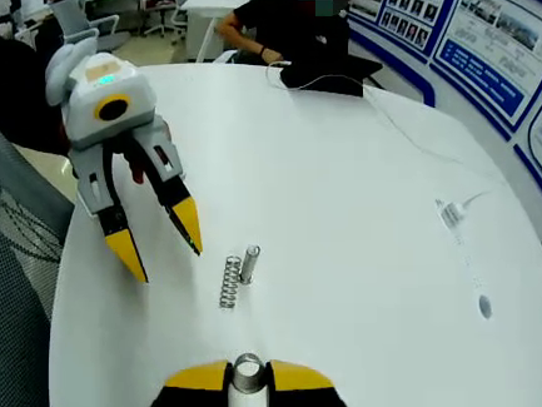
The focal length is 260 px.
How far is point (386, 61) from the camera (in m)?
2.33
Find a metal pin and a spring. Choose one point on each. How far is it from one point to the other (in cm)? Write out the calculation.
Metal pin: pixel (252, 253), depth ≈ 22.3 cm
Spring: pixel (229, 286), depth ≈ 26.0 cm
Offset across the image ≈ 4.1 cm
Depth offset = 26.0 - 22.3 = 3.7 cm
Total distance = sqrt(offset across the image^2 + depth offset^2) = sqrt(4.1^2 + 3.7^2) = 5.5 cm
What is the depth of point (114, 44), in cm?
133.3
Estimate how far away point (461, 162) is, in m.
0.53
